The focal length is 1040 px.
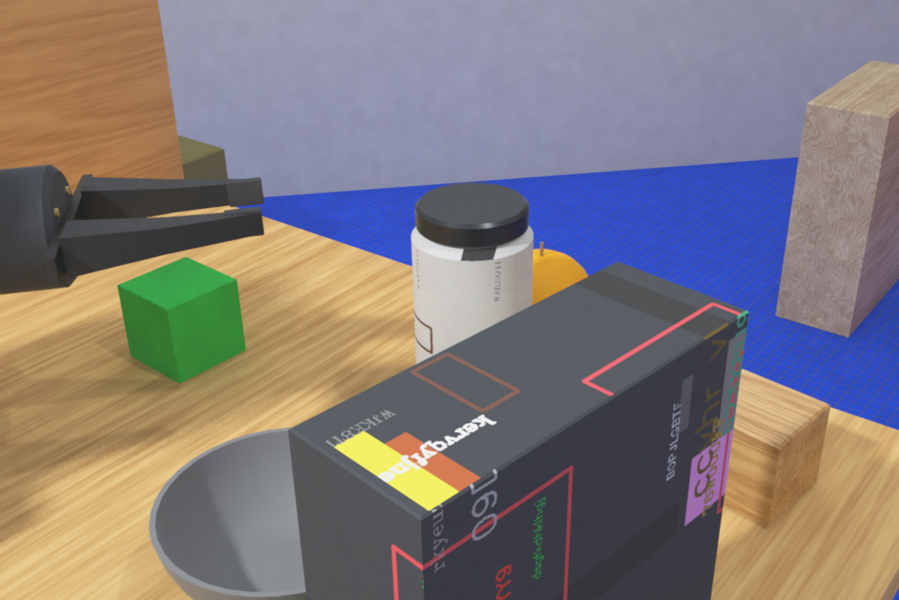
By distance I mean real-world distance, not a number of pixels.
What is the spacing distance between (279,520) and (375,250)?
2.379 metres

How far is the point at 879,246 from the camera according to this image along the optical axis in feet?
8.024

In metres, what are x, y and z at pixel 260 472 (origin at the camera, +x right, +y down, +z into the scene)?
(-0.104, 0.095, 0.573)

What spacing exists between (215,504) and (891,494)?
37.9 cm

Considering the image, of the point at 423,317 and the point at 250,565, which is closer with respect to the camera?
the point at 250,565

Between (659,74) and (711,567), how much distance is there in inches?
119.93

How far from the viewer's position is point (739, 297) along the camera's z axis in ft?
8.679

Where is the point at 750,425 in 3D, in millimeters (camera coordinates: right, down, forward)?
(162, 67, 559)

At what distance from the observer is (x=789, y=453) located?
55.4cm

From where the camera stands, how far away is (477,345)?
1.174 feet

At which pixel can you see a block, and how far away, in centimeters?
(772, 448), 54.5 centimeters

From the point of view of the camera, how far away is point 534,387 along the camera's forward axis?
1.095 feet

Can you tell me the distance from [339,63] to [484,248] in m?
2.674

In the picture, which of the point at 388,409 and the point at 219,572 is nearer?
the point at 388,409

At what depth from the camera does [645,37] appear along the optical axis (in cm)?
324.5

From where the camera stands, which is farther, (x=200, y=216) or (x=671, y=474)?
(x=200, y=216)

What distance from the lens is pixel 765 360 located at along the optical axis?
237.7cm

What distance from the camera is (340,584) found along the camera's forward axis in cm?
32.7
